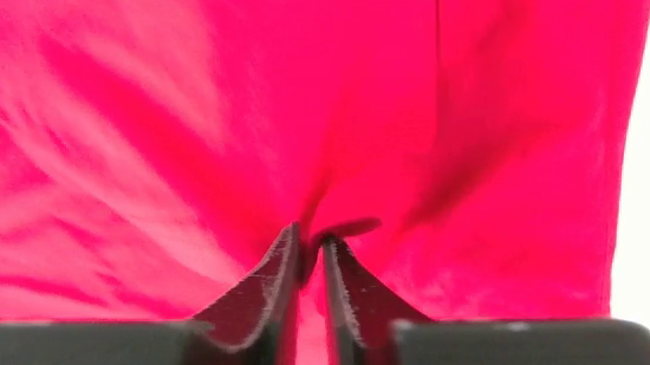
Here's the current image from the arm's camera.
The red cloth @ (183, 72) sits 7.2 cm from the gripper's fingertips.
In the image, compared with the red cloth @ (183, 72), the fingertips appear lower.
